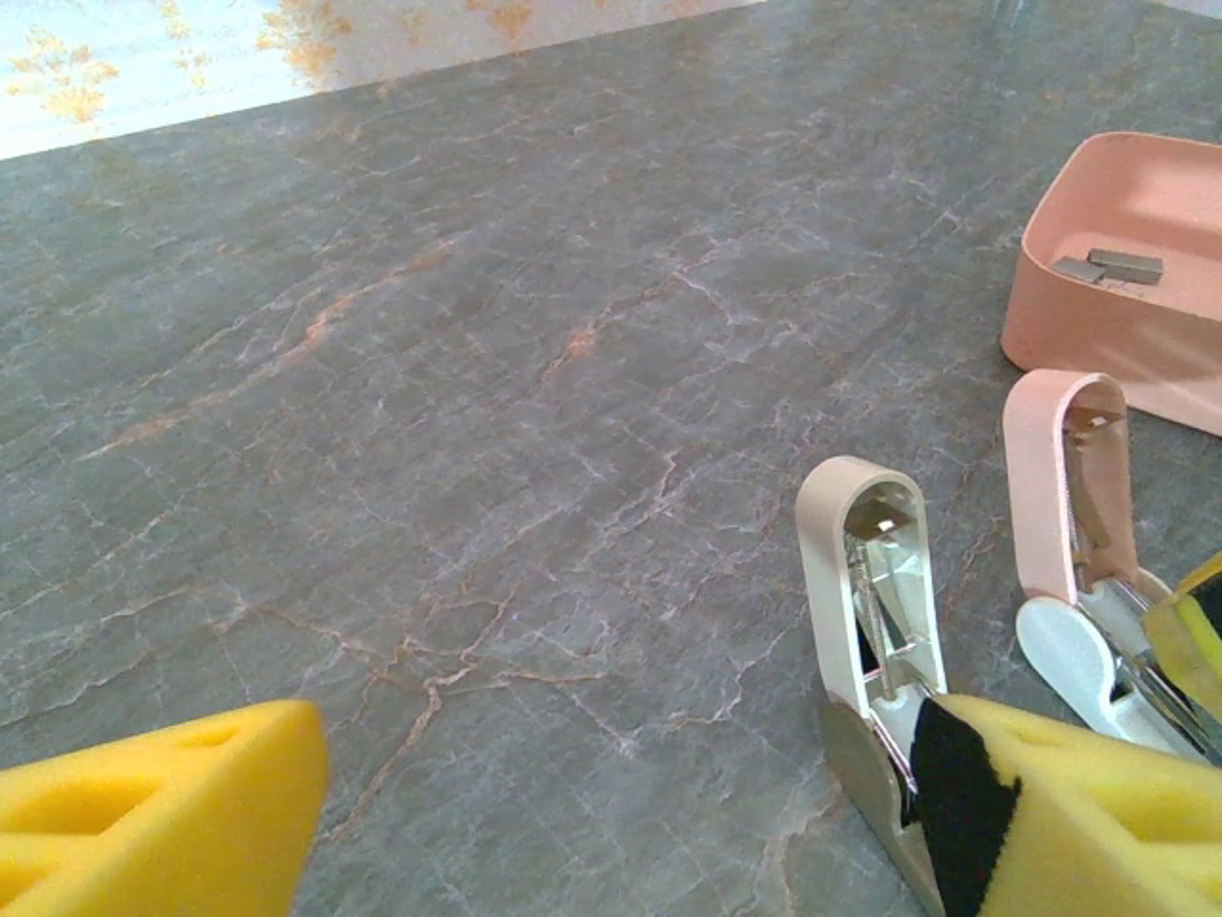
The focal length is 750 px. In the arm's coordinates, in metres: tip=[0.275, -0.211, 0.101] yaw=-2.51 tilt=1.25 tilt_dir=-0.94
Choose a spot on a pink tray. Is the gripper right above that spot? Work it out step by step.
Pink tray: at (1131, 191)
Spot straight below the gripper: below the image
Offset right in the image ≈ 0.224 m
Offset up in the image ≈ 0.267 m
Image right, in the arm's axes = (cos(yaw), sin(yaw)) = (cos(-2.51), sin(-2.51)) = (-0.807, -0.590)
Image up, in the arm's axes = (-sin(yaw), cos(yaw)) = (0.590, -0.807)
Move = offset right · image right + offset up · image up = 0.224 · (-0.807, -0.590) + 0.267 · (0.590, -0.807) = (-0.023, -0.348) m
New position = tip + move = (0.275, -0.211) + (-0.023, -0.348) = (0.252, -0.559) m
Length of the move = √((-0.023)² + (-0.348)²) = 0.349 m
Lined up (within 0.02 m)? 0.349 ≥ 0.02, so no
